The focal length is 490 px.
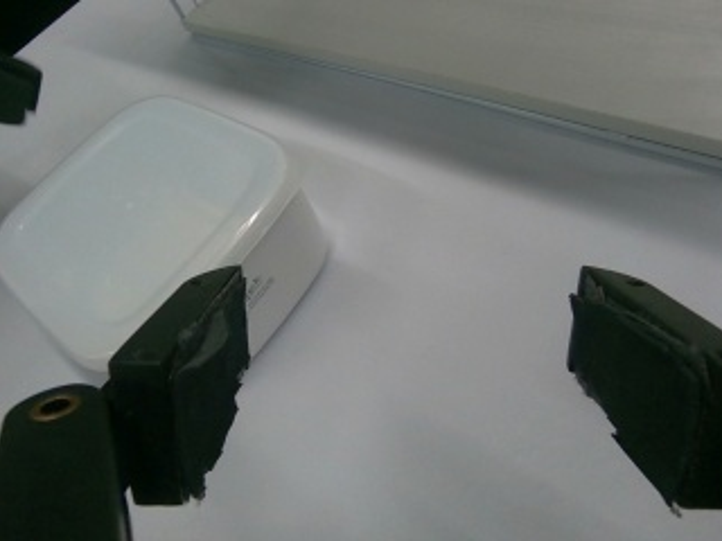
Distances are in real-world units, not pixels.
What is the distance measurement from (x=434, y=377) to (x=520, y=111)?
0.147 meters

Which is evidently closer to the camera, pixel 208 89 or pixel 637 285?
pixel 637 285

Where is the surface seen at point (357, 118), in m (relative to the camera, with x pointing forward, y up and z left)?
(0.293, 0.091, 0.002)

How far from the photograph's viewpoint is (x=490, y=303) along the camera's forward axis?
8.27 inches

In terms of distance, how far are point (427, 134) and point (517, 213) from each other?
7.4 cm

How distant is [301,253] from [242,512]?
0.109 m

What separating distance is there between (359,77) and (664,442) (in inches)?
11.22

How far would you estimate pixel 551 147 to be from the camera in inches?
9.54

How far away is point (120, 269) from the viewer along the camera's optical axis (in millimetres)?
193

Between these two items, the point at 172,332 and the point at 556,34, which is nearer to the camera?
the point at 172,332

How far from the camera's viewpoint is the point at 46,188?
22.8 centimetres

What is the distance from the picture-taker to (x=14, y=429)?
2.44 inches

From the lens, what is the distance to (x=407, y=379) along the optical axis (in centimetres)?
20.3

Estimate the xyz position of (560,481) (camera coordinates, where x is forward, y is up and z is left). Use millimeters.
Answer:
(169, -74, -70)

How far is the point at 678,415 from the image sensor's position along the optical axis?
2.75 inches

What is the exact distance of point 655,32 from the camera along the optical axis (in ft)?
0.789

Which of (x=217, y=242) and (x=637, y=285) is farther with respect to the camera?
(x=217, y=242)
